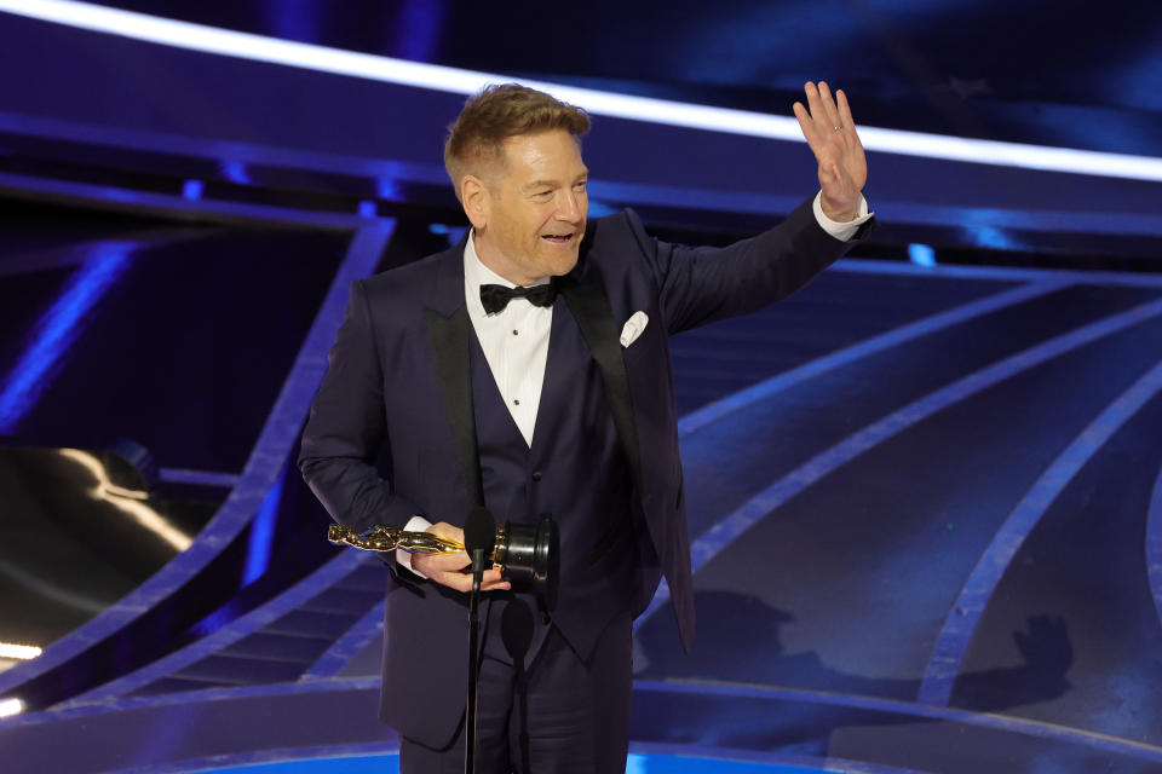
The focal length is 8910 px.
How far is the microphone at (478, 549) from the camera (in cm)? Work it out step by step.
Edge pixels: (479, 504), (479, 592)
Physical size parallel to the image plane ≈ 12.1 cm
Apparent size = 592 - 504 = 88 px
Distance = focal length × physical size / apparent size = 8910 × 12.1 / 88 = 1225.1 cm
